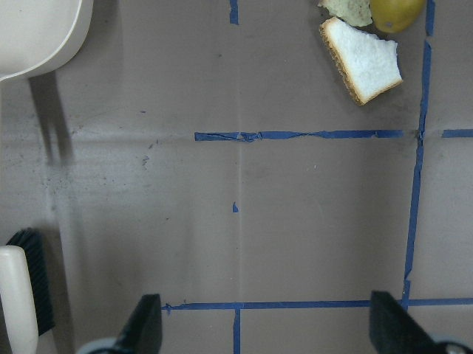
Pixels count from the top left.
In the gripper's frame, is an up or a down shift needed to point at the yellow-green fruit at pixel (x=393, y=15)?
You'd move up.
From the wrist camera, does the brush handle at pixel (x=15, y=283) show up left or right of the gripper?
The brush handle at pixel (x=15, y=283)? left.
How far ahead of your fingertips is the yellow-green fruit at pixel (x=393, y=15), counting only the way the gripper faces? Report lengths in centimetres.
Still 23.2 centimetres.
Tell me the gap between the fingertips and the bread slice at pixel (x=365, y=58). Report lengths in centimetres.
Something like 34.7 centimetres.
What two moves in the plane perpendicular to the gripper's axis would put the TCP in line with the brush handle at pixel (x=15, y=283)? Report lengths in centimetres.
It's 28.5 centimetres left and 10.1 centimetres down in the gripper's frame.
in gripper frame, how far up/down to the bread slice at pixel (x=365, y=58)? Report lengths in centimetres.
The TCP, moving up or down in the tool frame to center on the bread slice at pixel (x=365, y=58), needs to go 17.0 centimetres up.
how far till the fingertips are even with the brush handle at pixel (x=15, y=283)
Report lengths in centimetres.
It's 24.8 centimetres.
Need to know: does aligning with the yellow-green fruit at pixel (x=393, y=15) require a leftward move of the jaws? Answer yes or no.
no
